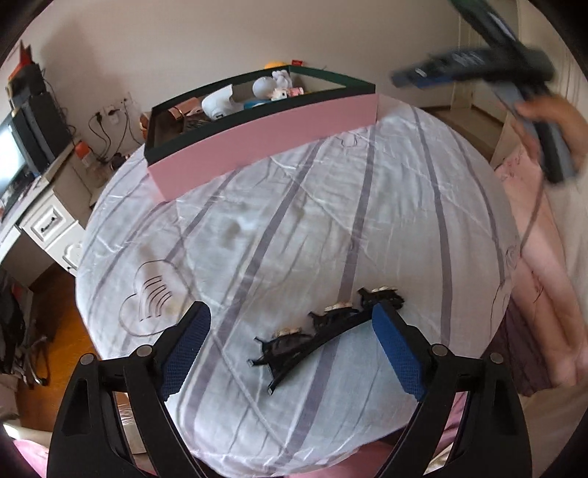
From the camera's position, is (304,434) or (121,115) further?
(121,115)

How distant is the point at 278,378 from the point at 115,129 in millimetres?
1413

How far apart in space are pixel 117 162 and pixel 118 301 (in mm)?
1152

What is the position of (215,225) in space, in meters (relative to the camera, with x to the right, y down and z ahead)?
(-0.057, -0.013, 0.173)

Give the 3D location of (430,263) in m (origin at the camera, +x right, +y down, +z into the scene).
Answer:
(0.095, 0.015, 0.131)

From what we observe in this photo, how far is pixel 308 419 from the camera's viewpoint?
87mm

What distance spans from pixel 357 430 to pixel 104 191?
393mm

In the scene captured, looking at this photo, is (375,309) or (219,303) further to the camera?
(219,303)

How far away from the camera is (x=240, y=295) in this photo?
0.133m

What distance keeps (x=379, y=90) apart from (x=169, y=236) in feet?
6.952

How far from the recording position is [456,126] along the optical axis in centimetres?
173.4

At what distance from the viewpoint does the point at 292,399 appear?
0.094 metres

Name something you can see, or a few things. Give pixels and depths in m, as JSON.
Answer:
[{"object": "black hair clip", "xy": [323, 327], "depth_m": 0.107}, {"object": "striped sheet", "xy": [330, 220], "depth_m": 0.164}]

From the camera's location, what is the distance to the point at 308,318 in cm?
12.1

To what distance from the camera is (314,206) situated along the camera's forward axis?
0.573 ft

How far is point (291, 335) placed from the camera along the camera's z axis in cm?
10.9

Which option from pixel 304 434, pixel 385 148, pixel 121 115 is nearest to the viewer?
pixel 304 434

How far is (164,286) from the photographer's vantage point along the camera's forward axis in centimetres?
14.0
